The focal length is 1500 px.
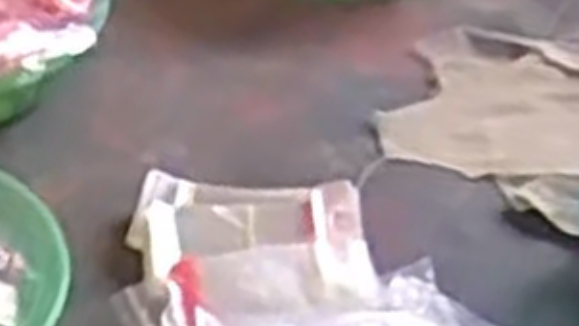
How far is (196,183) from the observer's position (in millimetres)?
1039

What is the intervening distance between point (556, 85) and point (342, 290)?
0.323 m

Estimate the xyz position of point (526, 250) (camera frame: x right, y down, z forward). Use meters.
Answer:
(0.166, 0.061, 1.048)

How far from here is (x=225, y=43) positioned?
1.221 meters

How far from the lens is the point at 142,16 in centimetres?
123.6

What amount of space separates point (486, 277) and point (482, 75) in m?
0.234

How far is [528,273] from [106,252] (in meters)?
0.295

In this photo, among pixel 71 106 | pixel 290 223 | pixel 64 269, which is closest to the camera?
pixel 64 269

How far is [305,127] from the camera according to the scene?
114.6 centimetres

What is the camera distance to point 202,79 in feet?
3.870

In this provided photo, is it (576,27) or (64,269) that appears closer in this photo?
(64,269)

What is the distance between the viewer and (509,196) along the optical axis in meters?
1.071

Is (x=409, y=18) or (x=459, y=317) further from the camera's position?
(x=409, y=18)

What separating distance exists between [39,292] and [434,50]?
1.451 ft

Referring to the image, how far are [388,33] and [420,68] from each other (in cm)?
5.4

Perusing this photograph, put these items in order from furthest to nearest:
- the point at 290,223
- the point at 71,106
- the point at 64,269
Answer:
the point at 71,106, the point at 290,223, the point at 64,269

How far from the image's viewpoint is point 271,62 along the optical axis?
1208mm

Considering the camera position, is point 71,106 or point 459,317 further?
point 71,106

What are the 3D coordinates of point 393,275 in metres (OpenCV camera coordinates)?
(0.067, 0.072, 0.962)

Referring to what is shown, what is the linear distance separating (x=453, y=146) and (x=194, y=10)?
0.849ft

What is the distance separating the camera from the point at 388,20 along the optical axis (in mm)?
1261

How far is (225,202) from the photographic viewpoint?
102.9cm

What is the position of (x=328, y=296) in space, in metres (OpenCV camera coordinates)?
(0.025, 0.086, 0.967)
